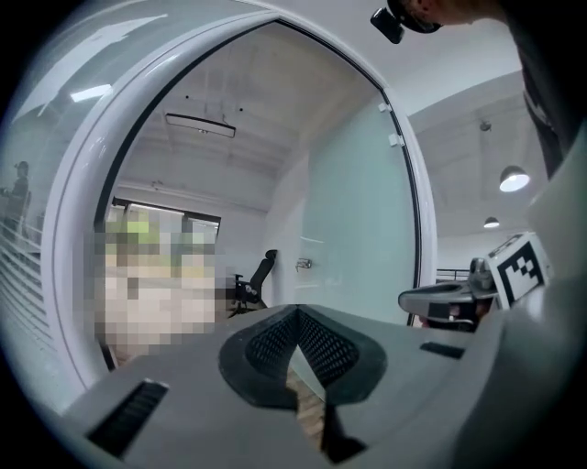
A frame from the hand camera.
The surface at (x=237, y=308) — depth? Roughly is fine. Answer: 188 centimeters
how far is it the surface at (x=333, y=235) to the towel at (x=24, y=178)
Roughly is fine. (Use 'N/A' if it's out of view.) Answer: N/A
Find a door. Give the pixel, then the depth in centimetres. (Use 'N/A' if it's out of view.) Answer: (x=358, y=230), 77 centimeters
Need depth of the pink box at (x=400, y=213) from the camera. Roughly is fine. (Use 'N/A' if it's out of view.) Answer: N/A
